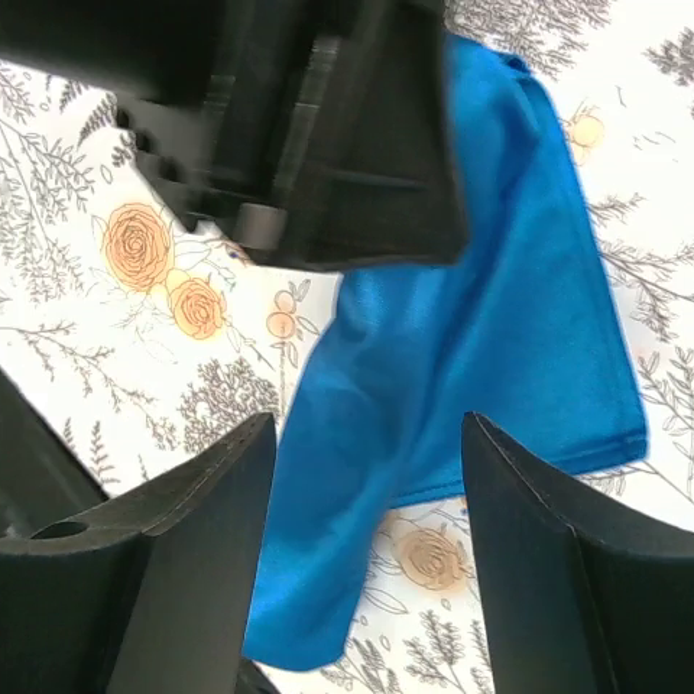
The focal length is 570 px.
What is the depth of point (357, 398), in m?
0.20
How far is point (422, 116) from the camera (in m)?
0.14
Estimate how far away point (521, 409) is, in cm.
20.7
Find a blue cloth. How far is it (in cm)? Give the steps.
Pixel: (508, 336)
Edge pixels: (326, 333), (627, 461)
Size in the image = sqrt((627 - 326)**2 + (461 - 333)**2) = 327 px
True size ~ 11.6 cm
Distance = focal length * true size / size in the image = 570 * 11.6 / 327 = 20.2 cm
